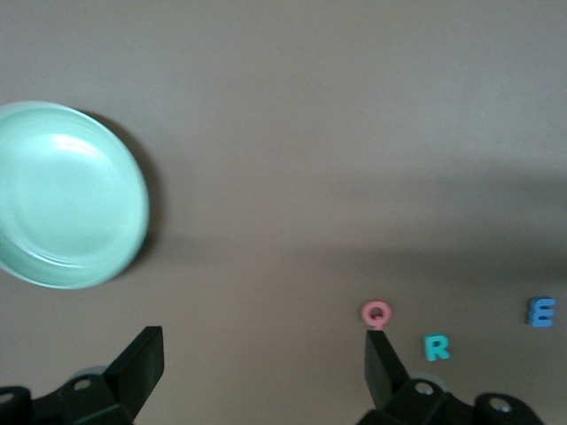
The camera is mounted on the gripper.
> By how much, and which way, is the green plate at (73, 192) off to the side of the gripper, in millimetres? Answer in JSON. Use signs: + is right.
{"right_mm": -225}
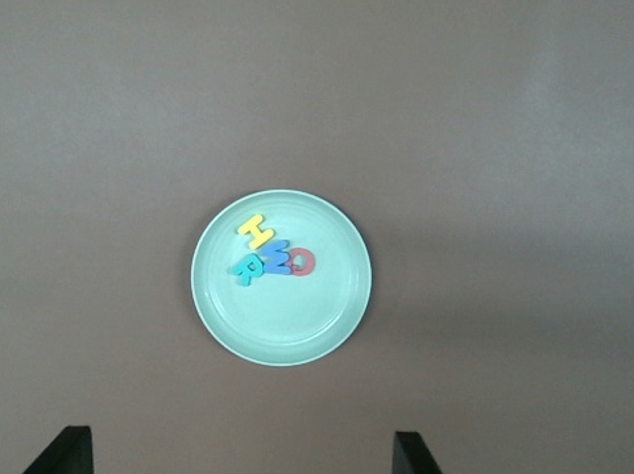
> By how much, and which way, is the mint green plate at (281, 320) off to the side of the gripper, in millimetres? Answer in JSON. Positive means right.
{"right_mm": 16}
